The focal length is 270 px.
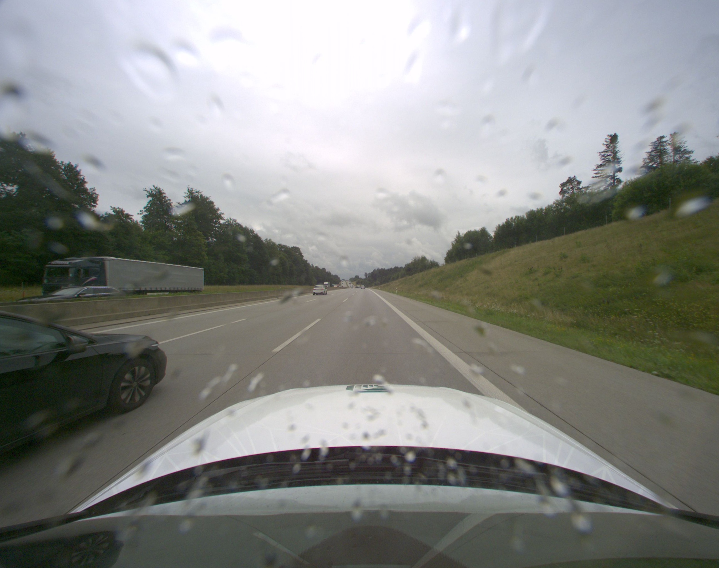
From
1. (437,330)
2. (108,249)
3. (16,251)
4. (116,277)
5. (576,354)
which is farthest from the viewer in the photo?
(108,249)

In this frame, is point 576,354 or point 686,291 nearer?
point 576,354

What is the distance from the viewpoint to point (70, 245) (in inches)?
1746

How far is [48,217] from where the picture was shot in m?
37.4

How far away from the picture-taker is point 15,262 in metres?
33.7

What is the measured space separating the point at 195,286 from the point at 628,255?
4248 centimetres

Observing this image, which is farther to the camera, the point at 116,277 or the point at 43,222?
the point at 43,222

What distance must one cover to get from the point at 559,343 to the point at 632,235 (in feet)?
65.3

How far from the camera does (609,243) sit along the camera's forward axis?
778 inches

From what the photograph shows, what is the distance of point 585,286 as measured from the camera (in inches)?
550

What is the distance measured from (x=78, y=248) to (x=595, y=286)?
61248 mm

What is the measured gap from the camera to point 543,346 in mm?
6305

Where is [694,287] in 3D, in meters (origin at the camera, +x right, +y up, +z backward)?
(11.69, -0.18, -9.54)

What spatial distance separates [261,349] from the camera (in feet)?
21.0

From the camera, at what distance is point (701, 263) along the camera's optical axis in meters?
10.5

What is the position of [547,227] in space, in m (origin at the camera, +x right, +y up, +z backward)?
(36.71, 10.85, -53.82)

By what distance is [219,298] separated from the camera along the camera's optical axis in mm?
20772

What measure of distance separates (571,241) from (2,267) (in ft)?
217

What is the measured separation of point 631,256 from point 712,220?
4450mm

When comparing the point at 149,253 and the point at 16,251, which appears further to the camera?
the point at 149,253

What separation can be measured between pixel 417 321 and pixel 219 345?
6895mm

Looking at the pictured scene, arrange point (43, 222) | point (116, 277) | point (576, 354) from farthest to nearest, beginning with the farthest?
1. point (43, 222)
2. point (116, 277)
3. point (576, 354)

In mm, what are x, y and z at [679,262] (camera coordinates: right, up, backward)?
(12247, 754, -10463)
